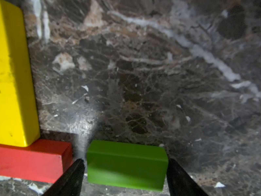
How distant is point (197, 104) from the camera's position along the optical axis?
3.28 inches

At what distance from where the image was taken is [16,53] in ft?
0.219

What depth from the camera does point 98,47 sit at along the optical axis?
0.075 m

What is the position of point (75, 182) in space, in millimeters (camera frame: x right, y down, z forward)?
(-40, 57, 77)

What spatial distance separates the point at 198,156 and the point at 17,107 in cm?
14.3

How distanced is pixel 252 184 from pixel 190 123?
0.259 ft

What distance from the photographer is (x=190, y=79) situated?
79 mm

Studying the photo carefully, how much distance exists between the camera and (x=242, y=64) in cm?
7.6

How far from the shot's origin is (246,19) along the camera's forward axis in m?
0.069

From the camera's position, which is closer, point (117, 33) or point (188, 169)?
point (117, 33)

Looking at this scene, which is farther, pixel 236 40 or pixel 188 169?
pixel 188 169

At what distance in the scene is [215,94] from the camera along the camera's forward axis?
0.266 feet

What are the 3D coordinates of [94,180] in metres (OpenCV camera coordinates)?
(-0.029, 0.060, 0.084)

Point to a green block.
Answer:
(126, 162)

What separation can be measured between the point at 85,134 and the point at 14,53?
7.1cm

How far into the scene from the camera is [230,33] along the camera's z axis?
0.071 metres

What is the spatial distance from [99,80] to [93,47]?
0.021 m
